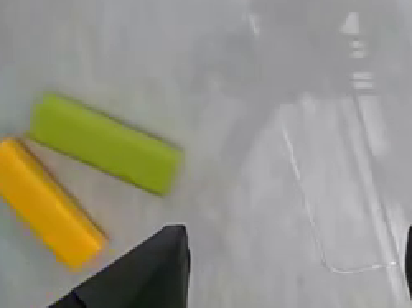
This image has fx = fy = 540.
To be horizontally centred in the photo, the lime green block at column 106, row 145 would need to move right.
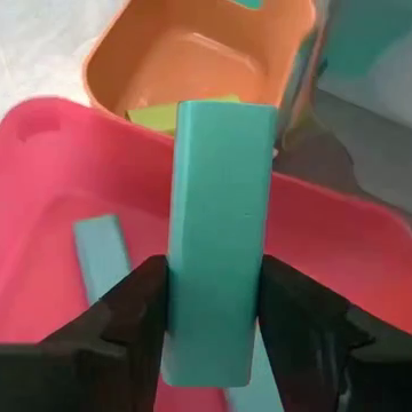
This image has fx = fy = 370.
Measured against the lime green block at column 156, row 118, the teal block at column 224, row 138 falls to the right in the image.
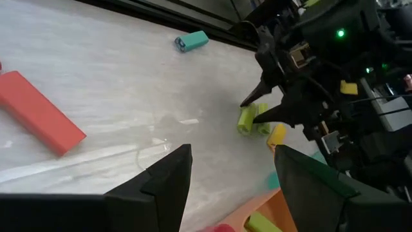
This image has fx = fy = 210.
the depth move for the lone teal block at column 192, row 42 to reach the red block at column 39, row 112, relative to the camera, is closer
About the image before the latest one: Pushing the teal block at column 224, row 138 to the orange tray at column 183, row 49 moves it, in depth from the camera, farther
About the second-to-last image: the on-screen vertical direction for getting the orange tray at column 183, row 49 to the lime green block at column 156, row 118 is down
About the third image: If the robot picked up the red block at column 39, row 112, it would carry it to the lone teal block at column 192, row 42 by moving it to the right in the frame.
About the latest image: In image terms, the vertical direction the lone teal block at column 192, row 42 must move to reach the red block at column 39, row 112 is down.
